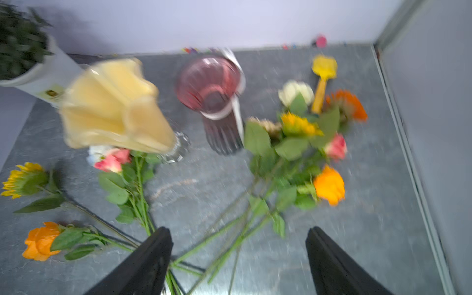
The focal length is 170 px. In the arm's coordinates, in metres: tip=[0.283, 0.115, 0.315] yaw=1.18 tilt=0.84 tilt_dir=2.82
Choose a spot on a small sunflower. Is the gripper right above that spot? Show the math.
Small sunflower: pixel (297, 126)
Spot straight below the gripper: (248, 219)
Offset right in the picture ≈ 0.110 m
Offset up in the picture ≈ 0.175 m
Picture right, in the arm's axes = (cos(yaw), sin(yaw)) = (cos(1.18), sin(1.18)) = (0.381, 0.925)
Picture up, in the arm's axes = (-sin(yaw), cos(yaw)) = (-0.925, 0.381)
Move = offset right × picture right + offset up × picture up = 0.110 × (0.381, 0.925) + 0.175 × (-0.925, 0.381) = (-0.120, 0.168) m
Goal = tip + move = (0.283, 0.115) + (-0.120, 0.168) = (0.163, 0.283) m
Distance to move = √((-0.120)² + 0.168²) = 0.206 m
Lined up (within 0.02 m)? 0.206 ≥ 0.02, so no
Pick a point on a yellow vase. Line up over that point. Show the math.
Yellow vase: pixel (110, 112)
Spot straight below the gripper: (248, 219)
Offset right in the picture ≈ -0.225 m
Offset up in the picture ≈ 0.158 m
Picture right, in the arm's axes = (cos(yaw), sin(yaw)) = (cos(1.18), sin(1.18)) = (0.381, 0.925)
Picture up, in the arm's axes = (-sin(yaw), cos(yaw)) = (-0.925, 0.381)
Move = offset right × picture right + offset up × picture up = -0.225 × (0.381, 0.925) + 0.158 × (-0.925, 0.381) = (-0.232, -0.148) m
Goal = tip + move = (0.283, 0.115) + (-0.232, -0.148) = (0.051, -0.033) m
Distance to move = √((-0.232)² + (-0.148)²) = 0.275 m
Lined up before moving (within 0.02 m)? 0.275 ≥ 0.02, so no
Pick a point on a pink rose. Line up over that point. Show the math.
Pink rose: pixel (335, 149)
Spot straight below the gripper: (248, 219)
Offset right in the picture ≈ 0.190 m
Offset up in the picture ≈ 0.134 m
Picture right, in the arm's axes = (cos(yaw), sin(yaw)) = (cos(1.18), sin(1.18)) = (0.381, 0.925)
Picture up, in the arm's axes = (-sin(yaw), cos(yaw)) = (-0.925, 0.381)
Move = offset right × picture right + offset up × picture up = 0.190 × (0.381, 0.925) + 0.134 × (-0.925, 0.381) = (-0.052, 0.227) m
Goal = tip + move = (0.283, 0.115) + (-0.052, 0.227) = (0.231, 0.342) m
Distance to move = √((-0.052)² + 0.227²) = 0.233 m
Lined up before moving (within 0.02 m)? 0.233 ≥ 0.02, so no
